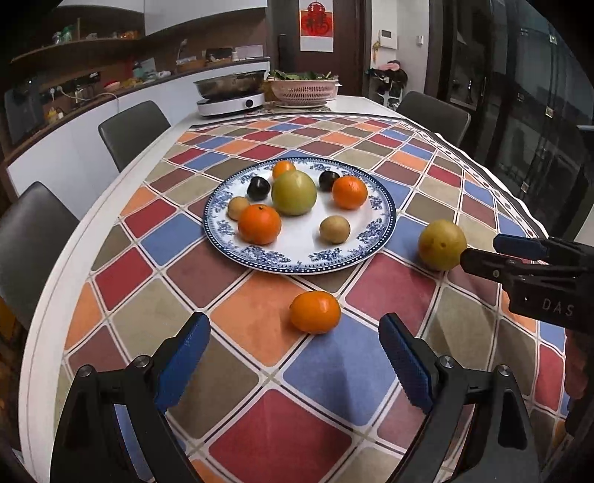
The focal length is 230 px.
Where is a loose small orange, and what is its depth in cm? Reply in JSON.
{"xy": [315, 311], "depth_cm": 14.4}
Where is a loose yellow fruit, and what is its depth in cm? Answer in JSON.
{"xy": [442, 244], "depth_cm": 16.4}
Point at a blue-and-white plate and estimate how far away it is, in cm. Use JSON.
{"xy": [371, 238], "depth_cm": 20.8}
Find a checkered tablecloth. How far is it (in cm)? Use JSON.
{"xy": [260, 438], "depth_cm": 10.6}
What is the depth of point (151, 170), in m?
0.378
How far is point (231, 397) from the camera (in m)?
0.126
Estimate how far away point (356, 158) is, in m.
0.362
